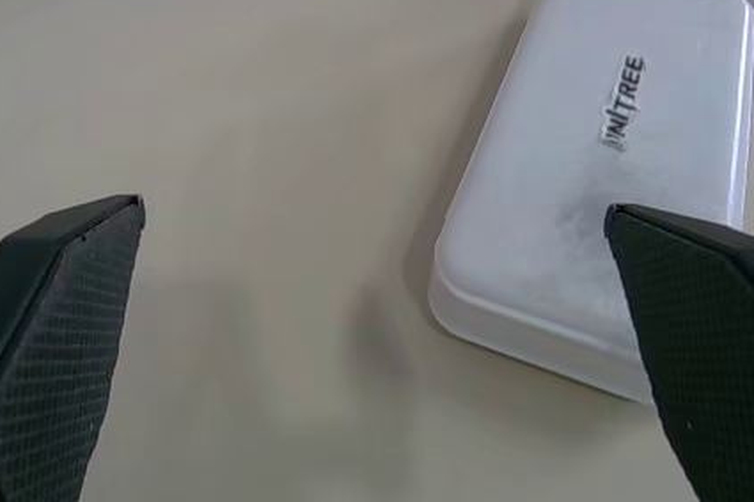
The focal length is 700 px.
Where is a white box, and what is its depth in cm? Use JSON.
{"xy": [621, 105], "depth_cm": 19.7}
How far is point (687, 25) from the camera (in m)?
0.219
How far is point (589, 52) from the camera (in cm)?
21.2
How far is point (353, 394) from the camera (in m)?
0.182
